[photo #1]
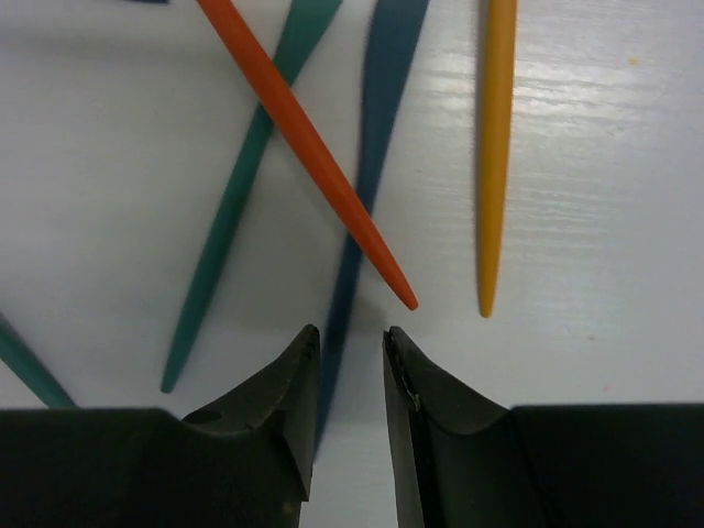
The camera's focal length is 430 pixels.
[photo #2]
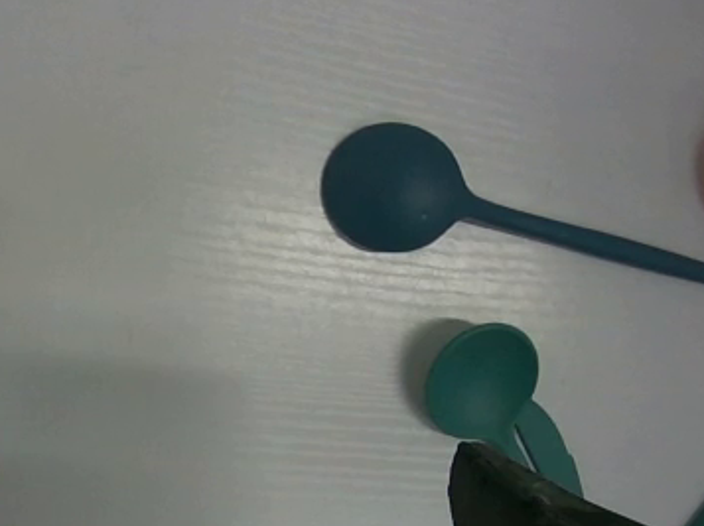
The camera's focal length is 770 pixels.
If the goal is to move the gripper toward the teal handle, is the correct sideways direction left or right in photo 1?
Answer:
left
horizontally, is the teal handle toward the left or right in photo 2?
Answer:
right
